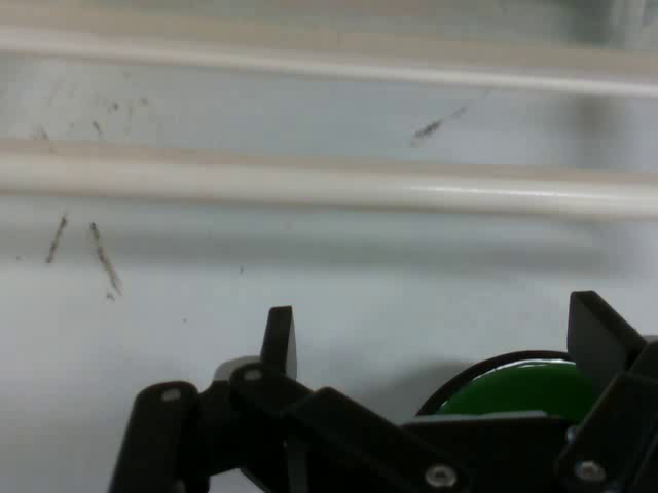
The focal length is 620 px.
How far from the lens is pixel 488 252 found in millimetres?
330

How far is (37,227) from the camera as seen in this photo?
12.10 inches

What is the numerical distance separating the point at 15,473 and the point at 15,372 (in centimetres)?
4.4

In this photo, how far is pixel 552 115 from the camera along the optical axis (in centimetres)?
37.1

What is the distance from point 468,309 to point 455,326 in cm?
1.1

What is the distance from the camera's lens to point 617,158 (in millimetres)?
363

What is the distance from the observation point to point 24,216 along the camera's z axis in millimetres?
309

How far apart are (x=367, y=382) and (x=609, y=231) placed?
0.160 meters

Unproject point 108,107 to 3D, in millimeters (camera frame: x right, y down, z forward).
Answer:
(-120, -75, 340)

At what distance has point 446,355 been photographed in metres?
0.305

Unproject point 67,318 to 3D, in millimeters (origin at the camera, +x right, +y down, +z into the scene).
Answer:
(-122, 34, 292)

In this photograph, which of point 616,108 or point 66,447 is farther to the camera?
point 616,108

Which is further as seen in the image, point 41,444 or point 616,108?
point 616,108

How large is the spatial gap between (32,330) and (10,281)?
0.027m

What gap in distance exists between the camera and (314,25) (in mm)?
370

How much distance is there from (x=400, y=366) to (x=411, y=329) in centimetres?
2.0

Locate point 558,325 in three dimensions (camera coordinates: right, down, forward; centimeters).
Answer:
(11.6, 4.0, 31.7)

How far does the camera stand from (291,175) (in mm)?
206

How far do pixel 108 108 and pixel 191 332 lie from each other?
135mm

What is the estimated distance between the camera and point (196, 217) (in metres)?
0.318
